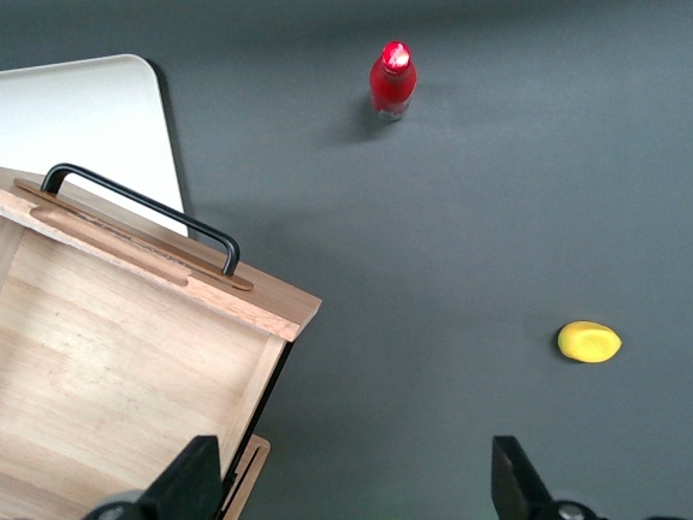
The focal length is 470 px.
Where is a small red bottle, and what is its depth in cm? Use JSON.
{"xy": [394, 74], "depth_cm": 45.5}
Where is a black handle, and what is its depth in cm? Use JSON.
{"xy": [52, 183], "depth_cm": 37.3}
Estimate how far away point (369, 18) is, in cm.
60.1
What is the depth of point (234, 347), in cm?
45.2
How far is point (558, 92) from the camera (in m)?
0.619
